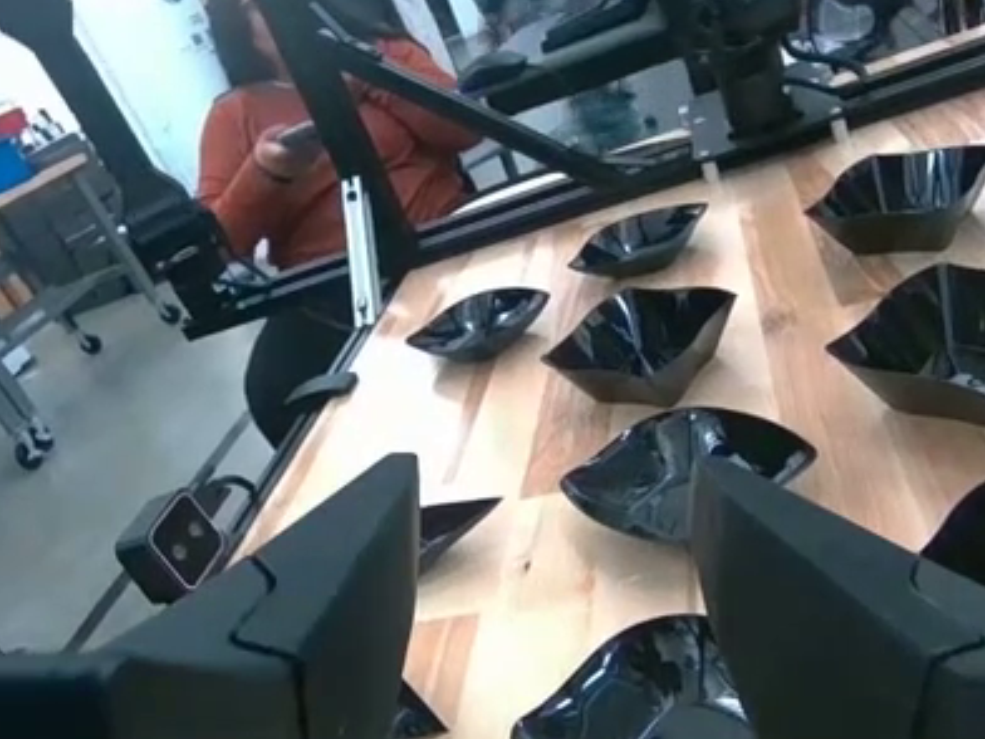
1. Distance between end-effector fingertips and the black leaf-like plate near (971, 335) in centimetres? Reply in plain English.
Estimated at 34.6 centimeters.
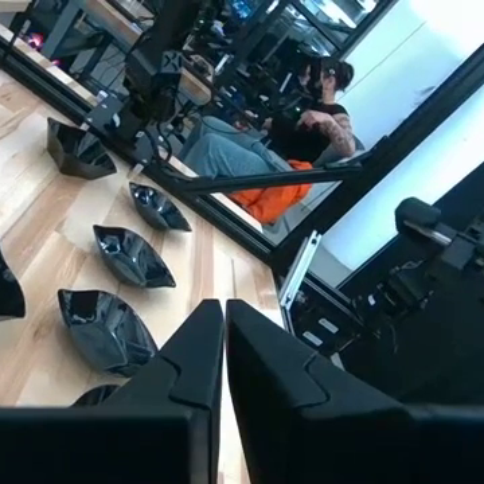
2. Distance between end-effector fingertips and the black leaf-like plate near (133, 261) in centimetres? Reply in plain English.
Estimated at 37.3 centimeters.
